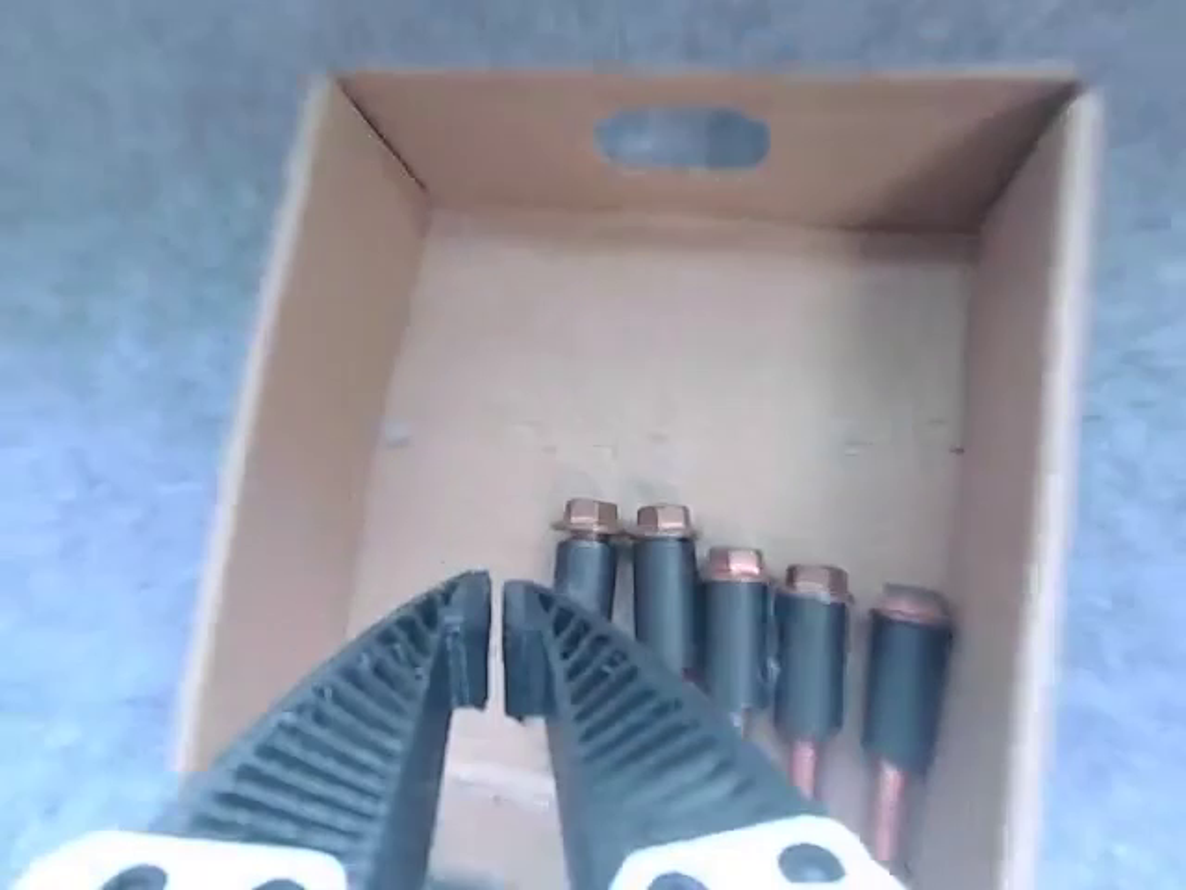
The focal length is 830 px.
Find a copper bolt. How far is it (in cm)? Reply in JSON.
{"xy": [586, 518], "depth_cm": 24.9}
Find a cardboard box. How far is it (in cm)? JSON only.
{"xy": [818, 343], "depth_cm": 25.4}
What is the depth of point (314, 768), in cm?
8.8
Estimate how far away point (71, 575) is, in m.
0.31
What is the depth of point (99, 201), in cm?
34.7
